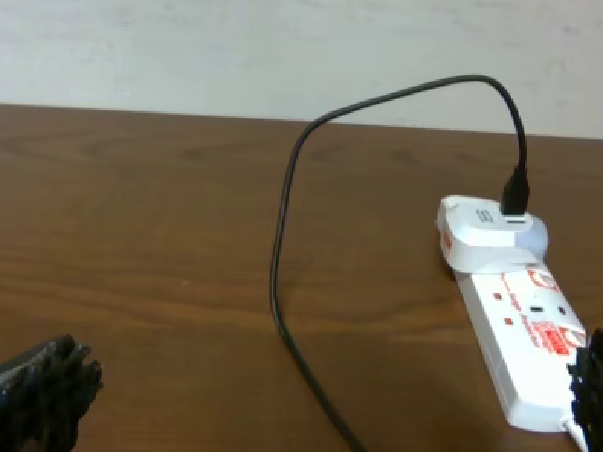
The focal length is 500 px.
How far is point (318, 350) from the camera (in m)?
0.306
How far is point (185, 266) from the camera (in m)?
0.365
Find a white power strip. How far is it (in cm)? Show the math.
Position in the image: (527, 324)
Edges: (477, 198), (567, 431)
Apparent size = √((567 - 477)² + (431 - 198)²) = 250 px
True size ≈ 15.8 cm
Depth = focal length · true size / apparent size = 500 · 15.8 / 250 = 31.6 cm
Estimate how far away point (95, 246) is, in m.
0.379
